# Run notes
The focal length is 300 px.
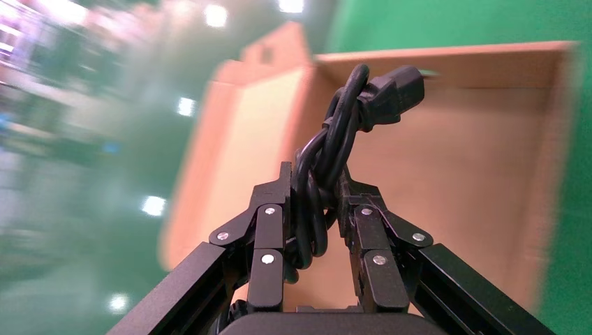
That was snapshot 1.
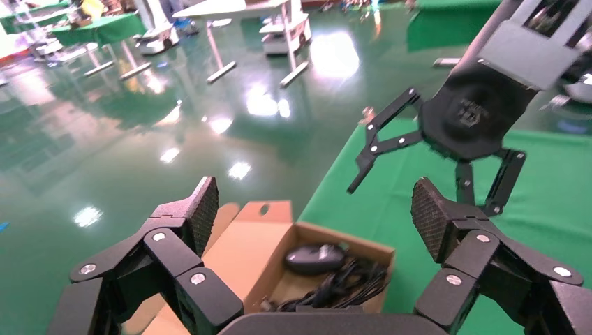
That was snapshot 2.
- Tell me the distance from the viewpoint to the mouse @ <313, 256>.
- 51.8 cm.
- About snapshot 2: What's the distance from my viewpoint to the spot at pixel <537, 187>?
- 56.1 cm.
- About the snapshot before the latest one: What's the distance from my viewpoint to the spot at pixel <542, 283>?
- 20.5 cm.
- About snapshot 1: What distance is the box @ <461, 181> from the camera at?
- 24.0 cm.
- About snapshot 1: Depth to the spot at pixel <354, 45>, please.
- 31.9 cm.
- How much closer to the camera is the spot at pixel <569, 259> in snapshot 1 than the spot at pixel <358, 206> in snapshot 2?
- 41.5 cm.
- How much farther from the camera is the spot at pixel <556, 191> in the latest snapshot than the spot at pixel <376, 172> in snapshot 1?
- 26.7 cm.
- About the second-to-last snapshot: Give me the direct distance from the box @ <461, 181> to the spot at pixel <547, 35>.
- 12.7 cm.
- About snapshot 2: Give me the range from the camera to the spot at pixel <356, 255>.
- 50.8 cm.
